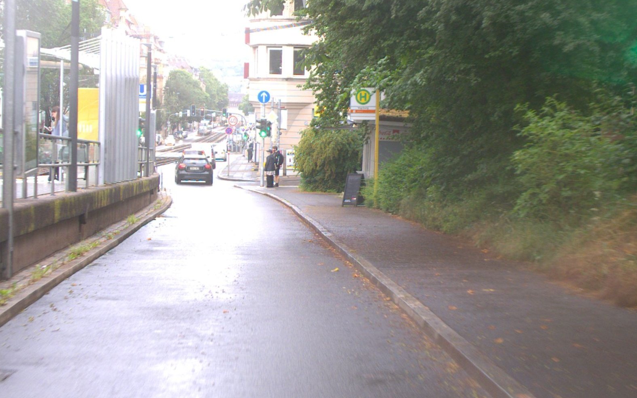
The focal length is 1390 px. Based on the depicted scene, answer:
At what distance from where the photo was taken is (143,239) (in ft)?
83.8

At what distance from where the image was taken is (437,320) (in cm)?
1223

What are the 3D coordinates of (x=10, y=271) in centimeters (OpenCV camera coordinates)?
(-339, 79, 1525)

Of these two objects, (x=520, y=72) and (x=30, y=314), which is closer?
(x=30, y=314)

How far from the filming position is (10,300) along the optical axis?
13.3 m

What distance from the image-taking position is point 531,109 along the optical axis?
844 inches

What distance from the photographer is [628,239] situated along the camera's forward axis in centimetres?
1639

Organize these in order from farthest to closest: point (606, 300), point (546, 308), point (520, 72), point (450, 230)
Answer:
point (450, 230) > point (520, 72) > point (606, 300) > point (546, 308)

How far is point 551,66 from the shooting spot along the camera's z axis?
20368mm

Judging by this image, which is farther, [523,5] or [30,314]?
[523,5]

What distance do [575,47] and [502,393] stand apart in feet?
38.5

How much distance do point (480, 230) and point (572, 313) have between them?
11.3 metres

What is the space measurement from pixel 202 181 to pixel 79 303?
2105 inches

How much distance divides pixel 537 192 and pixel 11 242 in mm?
9607

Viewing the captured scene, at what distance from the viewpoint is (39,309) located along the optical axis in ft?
44.8

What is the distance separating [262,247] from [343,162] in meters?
31.8

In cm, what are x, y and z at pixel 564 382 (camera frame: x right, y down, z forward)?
(158, 117, 897)

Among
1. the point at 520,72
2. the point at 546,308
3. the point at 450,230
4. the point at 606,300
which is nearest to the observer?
the point at 546,308

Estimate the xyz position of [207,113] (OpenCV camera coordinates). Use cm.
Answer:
(-612, -465, 7594)

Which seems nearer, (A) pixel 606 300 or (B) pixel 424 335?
(B) pixel 424 335

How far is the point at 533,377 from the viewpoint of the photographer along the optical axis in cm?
912

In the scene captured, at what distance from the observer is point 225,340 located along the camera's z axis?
1163 centimetres

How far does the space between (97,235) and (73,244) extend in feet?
10.7
